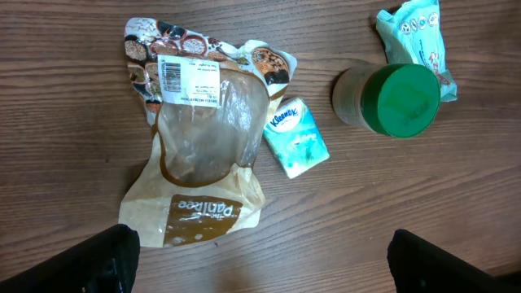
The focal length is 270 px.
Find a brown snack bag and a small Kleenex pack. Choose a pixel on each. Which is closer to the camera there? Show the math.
Brown snack bag: at (210, 85), depth ≈ 22.0 cm
Small Kleenex pack: at (291, 134), depth ≈ 27.5 cm
Compare the depths: 22.0 < 27.5
Closer: brown snack bag
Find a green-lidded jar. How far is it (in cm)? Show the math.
Location: (386, 96)
Edges: (386, 66), (386, 134)
Size in pixels = 134 - 66 = 68 px
Physical size ≈ 6.1 cm
Distance from the camera = focal length · physical size / size in pixels = 270 · 6.1 / 68 = 24.2 cm
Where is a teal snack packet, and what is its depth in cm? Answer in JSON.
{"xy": [408, 28], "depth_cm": 27.8}
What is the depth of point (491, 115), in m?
0.36
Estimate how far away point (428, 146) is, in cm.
35.4
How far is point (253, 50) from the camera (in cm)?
23.6
